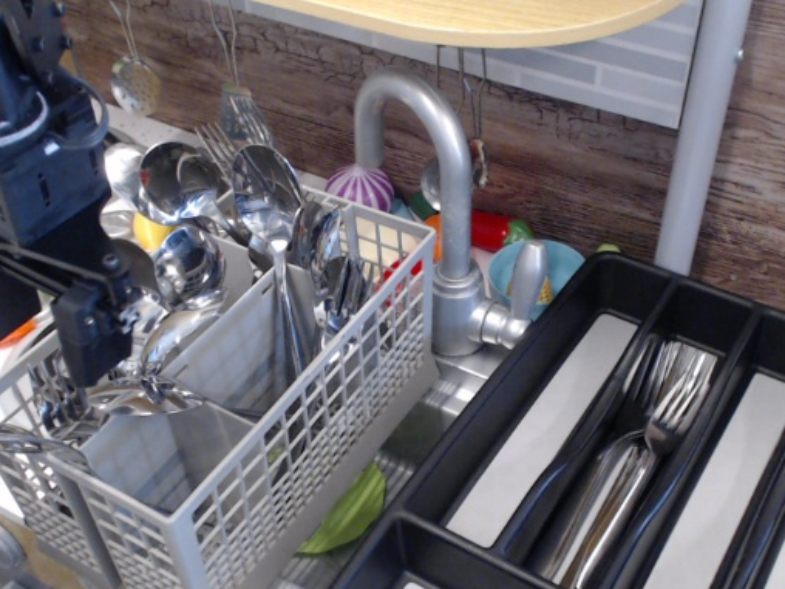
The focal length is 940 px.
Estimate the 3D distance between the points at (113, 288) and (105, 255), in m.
0.012
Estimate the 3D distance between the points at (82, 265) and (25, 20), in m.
0.082
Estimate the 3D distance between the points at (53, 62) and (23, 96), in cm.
1.5
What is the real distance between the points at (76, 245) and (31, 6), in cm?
8.1
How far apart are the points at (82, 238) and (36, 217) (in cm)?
1.7
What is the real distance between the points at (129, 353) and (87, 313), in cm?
4.5
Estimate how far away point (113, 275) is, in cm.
33.1
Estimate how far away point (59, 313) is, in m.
0.344
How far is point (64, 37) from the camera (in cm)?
32.6
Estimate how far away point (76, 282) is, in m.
0.342
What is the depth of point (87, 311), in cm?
34.3
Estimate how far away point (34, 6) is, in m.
0.299
